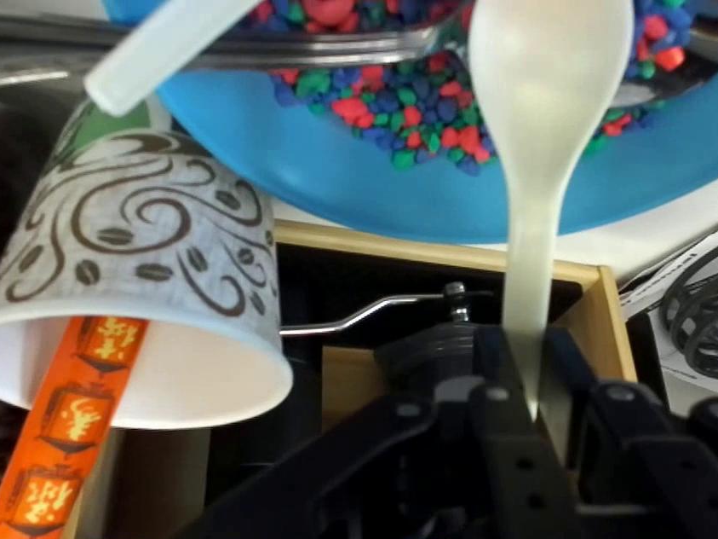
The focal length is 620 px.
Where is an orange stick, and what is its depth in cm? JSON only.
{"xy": [64, 425], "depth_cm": 19.6}
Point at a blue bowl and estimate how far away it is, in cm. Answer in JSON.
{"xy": [378, 191], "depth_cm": 20.1}
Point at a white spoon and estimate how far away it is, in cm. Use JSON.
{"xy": [548, 93], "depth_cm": 14.1}
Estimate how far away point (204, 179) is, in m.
0.178
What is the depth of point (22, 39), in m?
0.130
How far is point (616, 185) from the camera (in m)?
0.200
